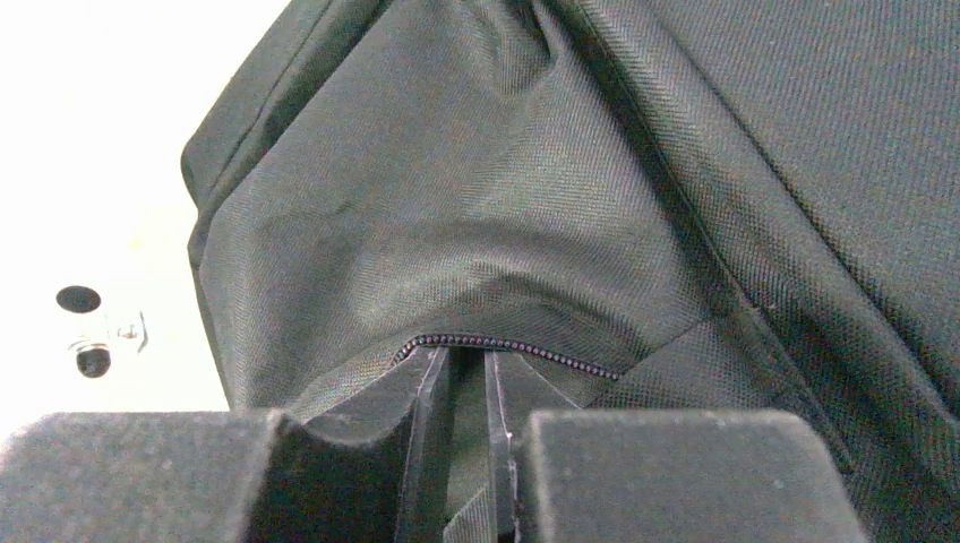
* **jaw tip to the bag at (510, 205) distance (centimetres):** 4.1
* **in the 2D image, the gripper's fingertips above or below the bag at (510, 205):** below
